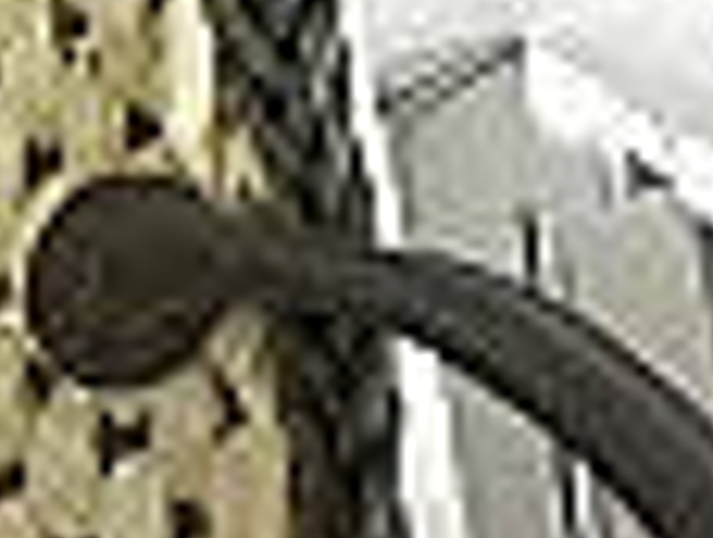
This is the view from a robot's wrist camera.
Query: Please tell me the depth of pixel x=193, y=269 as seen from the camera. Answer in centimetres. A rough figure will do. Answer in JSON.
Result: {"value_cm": 13}
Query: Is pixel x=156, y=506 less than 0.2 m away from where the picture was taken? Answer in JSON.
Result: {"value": true}
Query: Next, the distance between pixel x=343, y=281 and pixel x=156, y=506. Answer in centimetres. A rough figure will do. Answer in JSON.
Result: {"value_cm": 5}
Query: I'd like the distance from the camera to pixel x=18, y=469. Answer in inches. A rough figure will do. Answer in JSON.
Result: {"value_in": 6}
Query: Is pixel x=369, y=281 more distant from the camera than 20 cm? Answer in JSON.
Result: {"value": false}
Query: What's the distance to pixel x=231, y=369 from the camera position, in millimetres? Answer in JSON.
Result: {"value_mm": 136}
